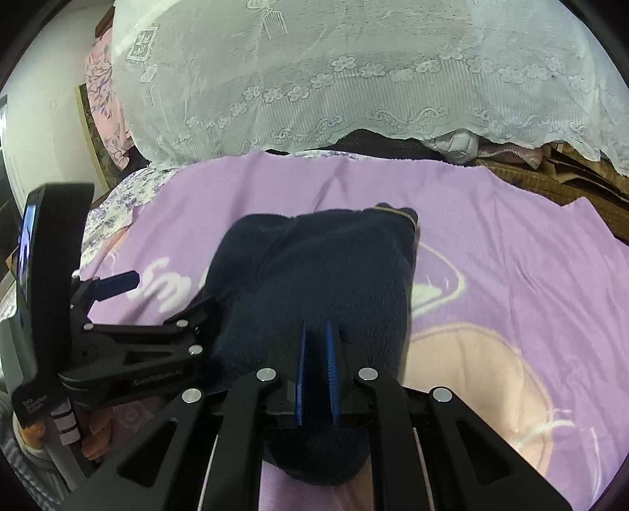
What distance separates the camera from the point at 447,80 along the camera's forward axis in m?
0.298

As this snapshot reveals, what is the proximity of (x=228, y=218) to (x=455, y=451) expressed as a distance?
304 mm

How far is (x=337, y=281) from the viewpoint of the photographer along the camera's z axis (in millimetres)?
159

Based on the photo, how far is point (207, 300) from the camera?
0.523 feet

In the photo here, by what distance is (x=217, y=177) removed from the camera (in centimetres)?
41.2

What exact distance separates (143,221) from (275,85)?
0.410 metres

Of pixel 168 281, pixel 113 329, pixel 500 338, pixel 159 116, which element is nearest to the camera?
pixel 113 329

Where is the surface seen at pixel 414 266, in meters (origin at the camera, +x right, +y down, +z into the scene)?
(0.091, -0.001, 0.211)

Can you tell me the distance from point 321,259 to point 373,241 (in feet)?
0.147

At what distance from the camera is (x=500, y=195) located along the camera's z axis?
22.3cm

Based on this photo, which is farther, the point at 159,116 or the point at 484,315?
the point at 159,116

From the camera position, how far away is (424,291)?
0.191m

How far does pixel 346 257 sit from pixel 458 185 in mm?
200

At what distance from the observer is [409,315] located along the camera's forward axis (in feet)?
0.592

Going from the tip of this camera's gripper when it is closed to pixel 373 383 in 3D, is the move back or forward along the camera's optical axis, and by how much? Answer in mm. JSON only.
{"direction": "back", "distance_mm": 56}

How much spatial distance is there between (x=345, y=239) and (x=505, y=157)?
431 mm

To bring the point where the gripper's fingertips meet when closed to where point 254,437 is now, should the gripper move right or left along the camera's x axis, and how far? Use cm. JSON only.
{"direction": "left", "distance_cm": 1.8}

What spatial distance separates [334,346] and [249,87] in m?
0.603

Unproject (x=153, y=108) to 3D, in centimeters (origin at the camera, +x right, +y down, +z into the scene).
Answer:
(-53.1, -51.8, 52.5)

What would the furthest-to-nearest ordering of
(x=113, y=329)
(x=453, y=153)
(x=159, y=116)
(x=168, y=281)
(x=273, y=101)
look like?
(x=159, y=116), (x=273, y=101), (x=453, y=153), (x=168, y=281), (x=113, y=329)

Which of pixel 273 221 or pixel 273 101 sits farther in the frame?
pixel 273 101

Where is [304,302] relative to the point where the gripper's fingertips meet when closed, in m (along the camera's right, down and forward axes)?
(-0.009, -0.014, 0.022)

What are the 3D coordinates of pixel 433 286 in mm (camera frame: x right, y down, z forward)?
(102, 17, 193)

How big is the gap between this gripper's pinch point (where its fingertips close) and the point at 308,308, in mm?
21

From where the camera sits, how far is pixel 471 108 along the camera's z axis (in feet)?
1.011

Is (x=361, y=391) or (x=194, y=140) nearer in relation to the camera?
(x=361, y=391)

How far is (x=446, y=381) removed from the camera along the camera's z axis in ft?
0.438
